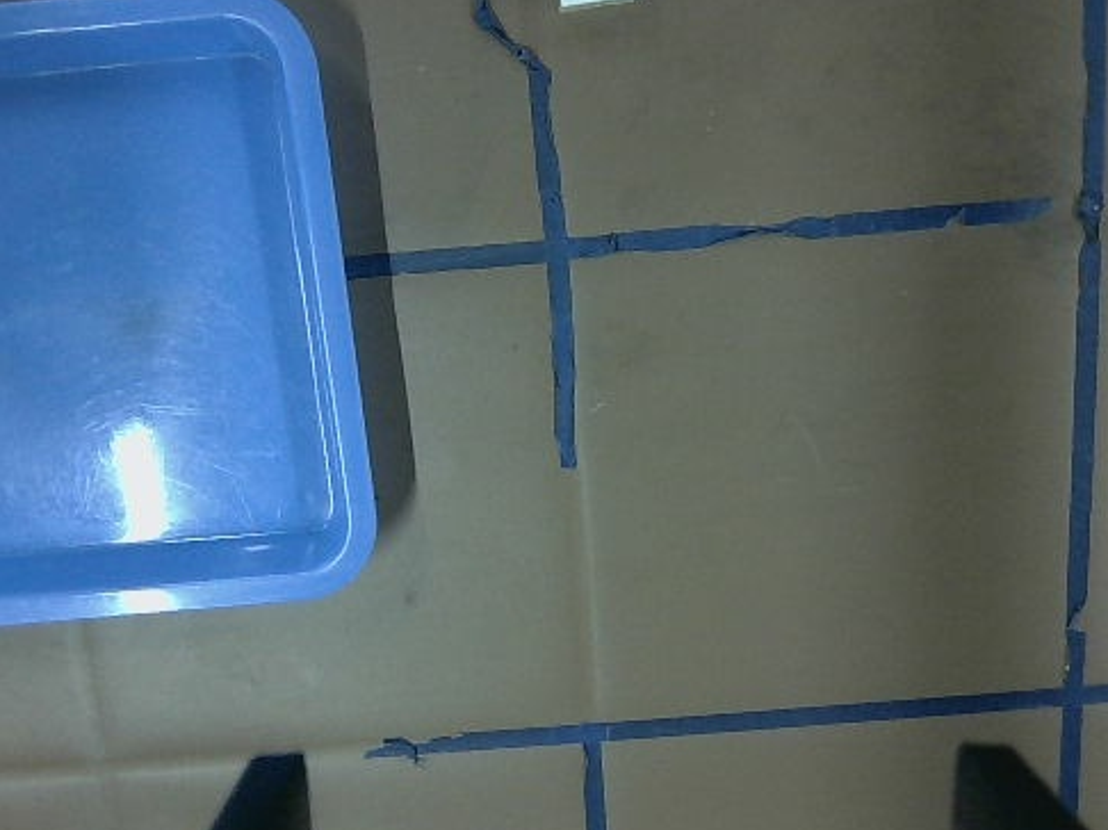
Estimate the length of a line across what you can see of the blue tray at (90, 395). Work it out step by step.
True size ≈ 26.2 cm
Edge pixels: (44, 1), (97, 615)
Size in pixels = √((97 - 44)² + (615 - 1)²) = 616 px
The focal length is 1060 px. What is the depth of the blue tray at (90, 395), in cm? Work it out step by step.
Distance from the camera = focal length · true size / size in pixels = 1060 · 26.2 / 616 = 45.1 cm
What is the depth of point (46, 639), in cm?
51.2
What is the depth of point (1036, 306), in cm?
47.5
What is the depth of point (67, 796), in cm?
53.2
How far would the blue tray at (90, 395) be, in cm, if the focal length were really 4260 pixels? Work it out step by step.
Distance from the camera = focal length · true size / size in pixels = 4260 · 26.2 / 616 = 181.2 cm
